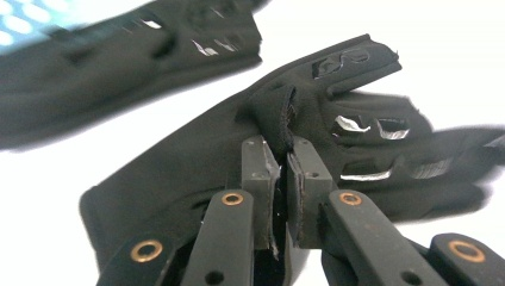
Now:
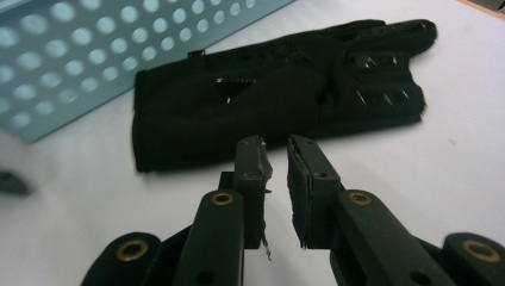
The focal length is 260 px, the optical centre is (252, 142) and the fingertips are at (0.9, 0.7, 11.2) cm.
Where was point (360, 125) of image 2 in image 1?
[201, 74]
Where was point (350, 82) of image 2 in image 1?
[189, 34]
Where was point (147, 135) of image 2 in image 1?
out of view
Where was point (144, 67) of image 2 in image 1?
[2, 52]
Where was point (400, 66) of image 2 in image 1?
[242, 10]
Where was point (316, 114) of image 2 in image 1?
[153, 69]
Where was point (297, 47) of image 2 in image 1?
[150, 10]
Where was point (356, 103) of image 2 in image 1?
[193, 52]
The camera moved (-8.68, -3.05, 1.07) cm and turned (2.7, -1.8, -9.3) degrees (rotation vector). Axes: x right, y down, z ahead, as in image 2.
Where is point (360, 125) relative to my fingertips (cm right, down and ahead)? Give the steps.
Same point in image 1: (201, 74)
Lens distortion: small
Corrected for the turn = (201, 74) rotated by (-2.7, 1.8, 9.3) degrees = (220, 81)
Disparity in x = 220 - 360 = -140 px
Pixels from centre = 220 - 252 = -32 px
Depth = (focal length * move right - pixels from centre * move ahead) / disparity = (260 * (-8.68) - (-32) * 1.07) / (-140) = (-2256.8 - (-34.24)) / (-140) = -2222.56 / (-140) = 15.9 cm
Right of the camera = (x - centre x) * depth / focal length = (360 - 252) * 15.9 / 260 = 6.6 cm
Down from the camera = (y - centre y) * depth / focal length = (125 - 142) * 15.9 / 260 = -1.0 cm
Offset = (right, down, depth) - fingertips = (6.6, -1.0, 15.9) - (0.9, 0.7, 11.2) = (5.7, -1.7, 4.7) cm
Is that point where the fingertips would close? no
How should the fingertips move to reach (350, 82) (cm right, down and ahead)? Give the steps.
Same point in image 1: (189, 34)
Lens distortion: small
Corrected for the turn = (189, 34) rotated by (-2.7, 1.8, 9.3) degrees = (215, 41)
Disparity in x = 215 - 350 = -135 px
Pixels from centre = 215 - 252 = -37 px
Depth = (focal length * move right - pixels from centre * move ahead) / disparity = (260 * (-8.68) - (-37) * 1.07) / (-135) = (-2256.8 - (-39.59)) / (-135) = -2217.21 / (-135) = 16.4 cm
Right of the camera = (x - centre x) * depth / focal length = (350 - 252) * 16.4 / 260 = 6.2 cm
Down from the camera = (y - centre y) * depth / focal length = (82 - 142) * 16.4 / 260 = -3.8 cm
Offset = (right, down, depth) - fingertips = (6.2, -3.8, 16.4) - (0.9, 0.7, 11.2) = (5.3, -4.5, 5.2) cm
Is that point where the fingertips would close? no
